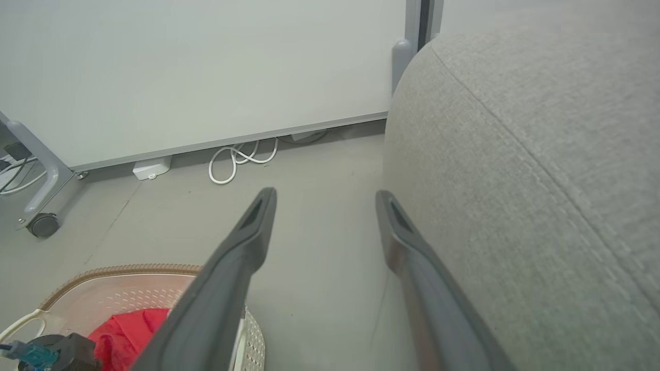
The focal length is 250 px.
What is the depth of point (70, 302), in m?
0.325
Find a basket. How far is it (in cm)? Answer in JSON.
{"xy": [119, 270], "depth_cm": 32.6}
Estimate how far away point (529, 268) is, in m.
0.102
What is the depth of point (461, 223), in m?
0.145
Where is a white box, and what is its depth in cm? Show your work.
Position in the image: (150, 169)
Endpoints: (133, 172), (169, 165)
Span in the image = √((169 − 133)² + (172 − 165)²) = 37 px
Physical span ≈ 9.9 cm
Depth = focal length × physical span / span in the image = 250 × 9.9 / 37 = 66.9 cm
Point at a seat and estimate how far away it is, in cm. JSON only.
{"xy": [542, 154], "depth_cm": 11.5}
